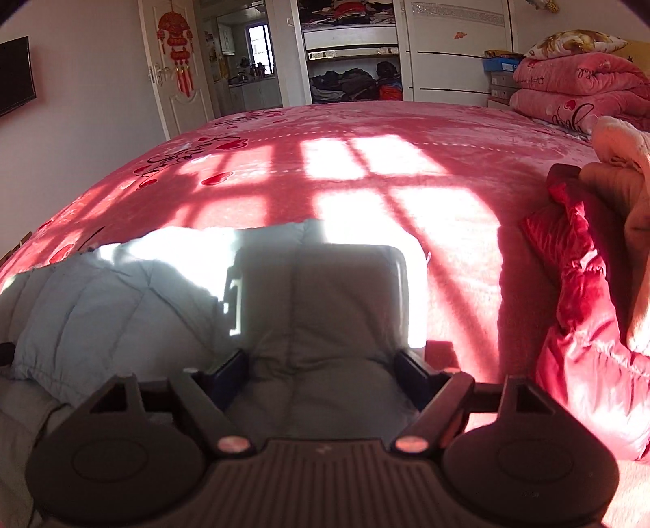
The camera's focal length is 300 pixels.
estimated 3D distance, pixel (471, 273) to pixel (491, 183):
17.7 centimeters.
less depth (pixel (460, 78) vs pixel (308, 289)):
Pixel (308, 289).
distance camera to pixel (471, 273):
19.5 centimeters.
